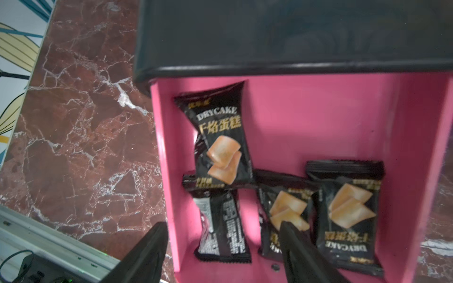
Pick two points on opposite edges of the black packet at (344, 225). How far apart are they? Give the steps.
Real span ≈ 8.2 cm
Endpoints: (344, 268), (345, 160)
Span in the image = √((345 − 344)² + (268 − 160)²) = 108 px
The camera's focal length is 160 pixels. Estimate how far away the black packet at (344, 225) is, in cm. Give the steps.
Distance from the camera = focal length × real span / span in the image = 160 × 8.2 / 108 = 12.1 cm
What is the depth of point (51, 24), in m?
0.336
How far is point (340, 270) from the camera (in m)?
0.131
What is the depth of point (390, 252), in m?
0.116
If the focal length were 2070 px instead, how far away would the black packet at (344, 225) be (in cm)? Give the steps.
Distance from the camera = focal length × real span / span in the image = 2070 × 8.2 / 108 = 157.2 cm
